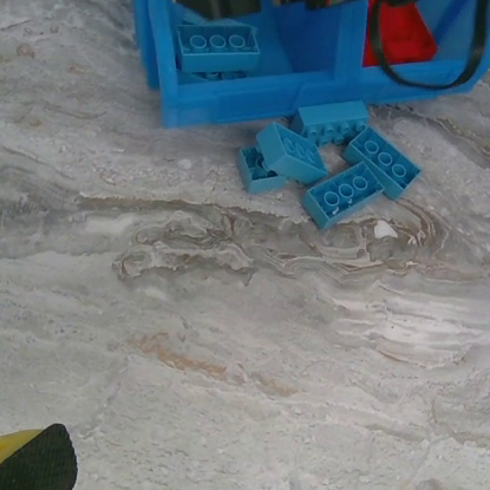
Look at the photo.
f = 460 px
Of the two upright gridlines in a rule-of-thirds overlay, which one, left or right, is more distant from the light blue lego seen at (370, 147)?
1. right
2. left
2.
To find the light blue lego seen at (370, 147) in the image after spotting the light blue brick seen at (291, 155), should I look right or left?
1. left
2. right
2.
